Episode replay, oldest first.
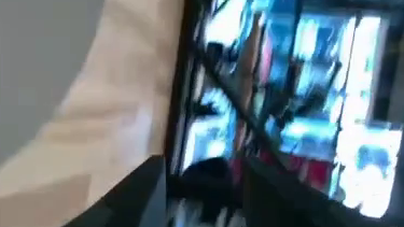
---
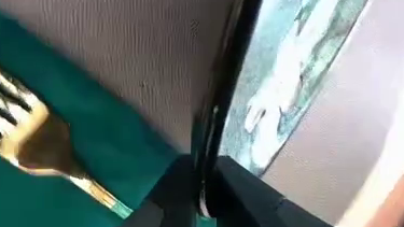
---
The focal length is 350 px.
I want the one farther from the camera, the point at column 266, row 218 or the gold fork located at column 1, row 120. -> the gold fork located at column 1, row 120
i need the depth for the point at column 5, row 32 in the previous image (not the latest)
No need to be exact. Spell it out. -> twenty-two centimetres
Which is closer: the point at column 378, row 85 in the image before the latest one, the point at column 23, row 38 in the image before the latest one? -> the point at column 23, row 38 in the image before the latest one
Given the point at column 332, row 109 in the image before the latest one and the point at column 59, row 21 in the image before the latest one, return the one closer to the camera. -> the point at column 59, row 21 in the image before the latest one
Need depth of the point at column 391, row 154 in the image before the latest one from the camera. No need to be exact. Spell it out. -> three hundred nineteen centimetres
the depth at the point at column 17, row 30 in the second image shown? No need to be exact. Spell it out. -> twelve centimetres
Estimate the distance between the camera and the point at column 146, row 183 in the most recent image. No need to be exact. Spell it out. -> sixteen centimetres
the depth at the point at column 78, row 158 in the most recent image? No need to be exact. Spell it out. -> fourteen centimetres
